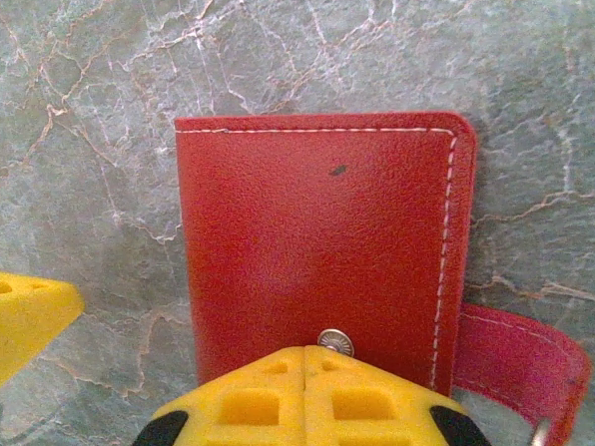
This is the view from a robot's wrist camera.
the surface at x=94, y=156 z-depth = 5.9 in
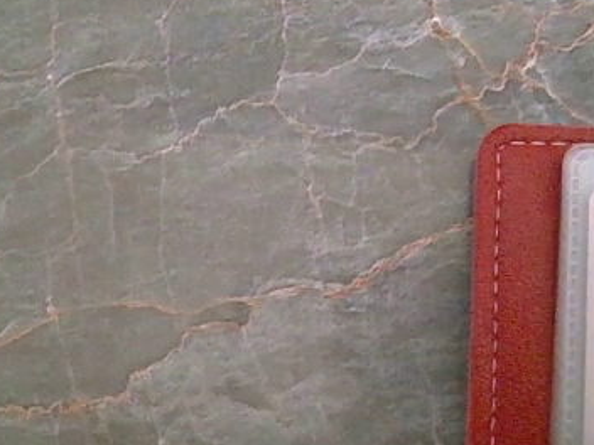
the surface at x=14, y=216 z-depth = 4.9 in
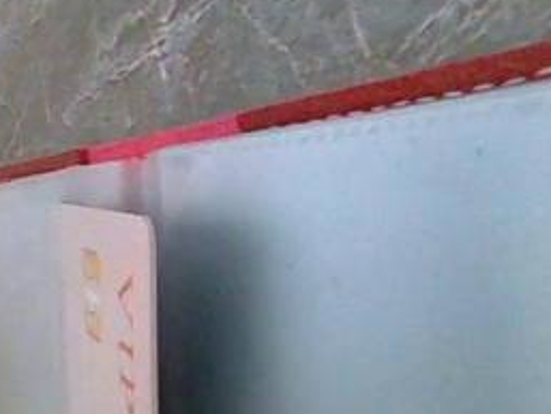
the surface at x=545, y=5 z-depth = 2.9 in
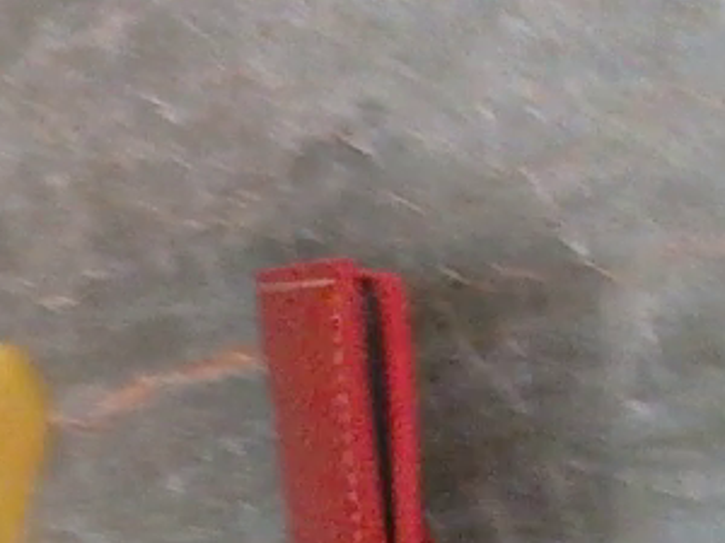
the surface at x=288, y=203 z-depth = 8.1 in
